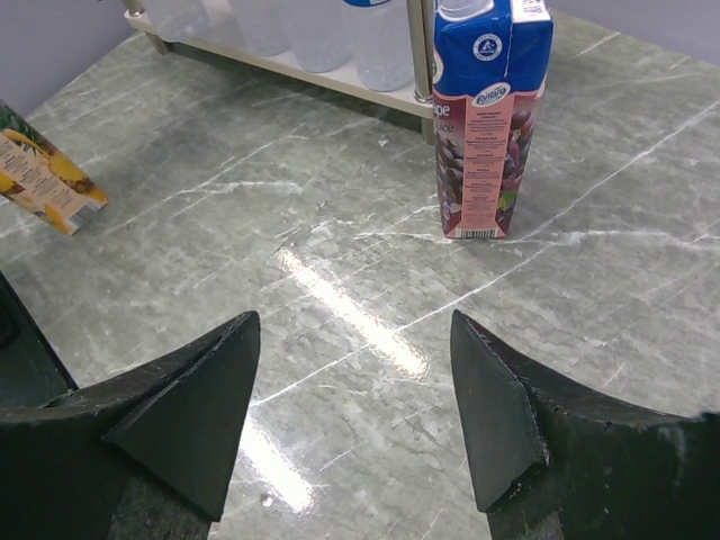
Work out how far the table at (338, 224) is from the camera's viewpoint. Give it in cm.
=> 47.6 centimeters
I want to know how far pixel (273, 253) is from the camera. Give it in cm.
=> 47.5 centimeters
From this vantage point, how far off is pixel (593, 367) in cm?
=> 36.7 centimeters
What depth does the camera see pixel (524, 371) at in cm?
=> 9.2 centimeters
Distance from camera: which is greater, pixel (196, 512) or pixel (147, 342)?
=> pixel (147, 342)
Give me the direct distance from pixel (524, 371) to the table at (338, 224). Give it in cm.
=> 39.6 centimeters
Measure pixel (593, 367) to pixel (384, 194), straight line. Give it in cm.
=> 26.3 centimeters
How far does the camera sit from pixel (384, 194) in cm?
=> 48.2 centimeters
